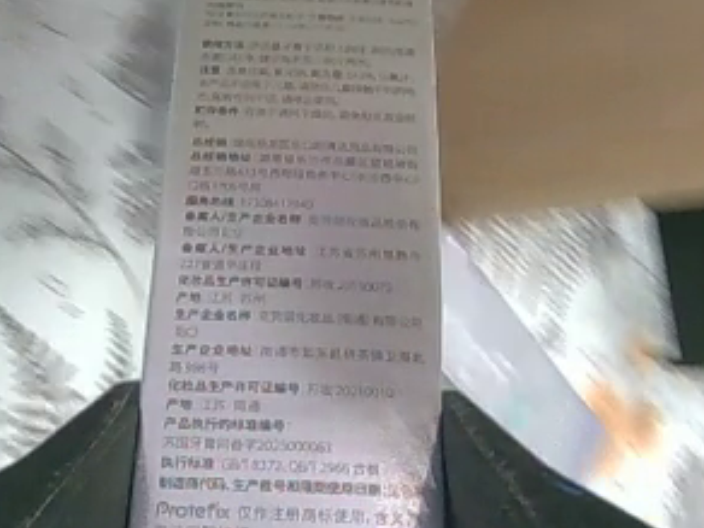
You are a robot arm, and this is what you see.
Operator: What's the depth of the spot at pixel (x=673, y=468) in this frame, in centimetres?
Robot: Somewhere near 52.2 cm.
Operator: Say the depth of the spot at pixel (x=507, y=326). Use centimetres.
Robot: That's 36.0 cm.
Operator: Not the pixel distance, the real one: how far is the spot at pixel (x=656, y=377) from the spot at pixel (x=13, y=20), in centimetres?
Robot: My estimate is 38.1 cm.
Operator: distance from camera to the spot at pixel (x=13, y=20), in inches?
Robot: 10.5 in or so.
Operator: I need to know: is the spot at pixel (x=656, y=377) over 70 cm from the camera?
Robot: No
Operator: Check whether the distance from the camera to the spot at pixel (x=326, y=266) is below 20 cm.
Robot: Yes
